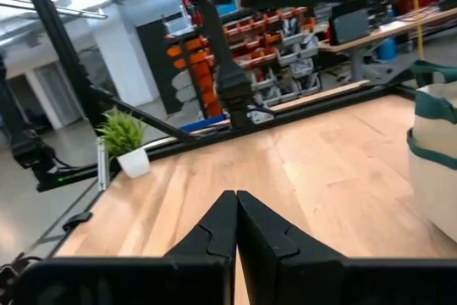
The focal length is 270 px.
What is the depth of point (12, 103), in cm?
75.4
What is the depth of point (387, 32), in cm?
191.3
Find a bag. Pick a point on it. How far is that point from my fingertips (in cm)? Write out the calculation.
Where the fingertips would meet: at (233, 199), depth ≈ 10.9 cm
Bag: at (441, 135), depth ≈ 22.2 cm
Ahead = object depth − fingertip depth = 22.2 − 10.9 = 11.3 cm
Right of the fingertips ≈ 18.4 cm
Down from the fingertips ≈ -3.2 cm
Straight-line distance = √(ahead² + right² + down²) = √(11.3² + 18.4² + (-3.2)²) = 21.8 cm
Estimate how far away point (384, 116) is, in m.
0.551
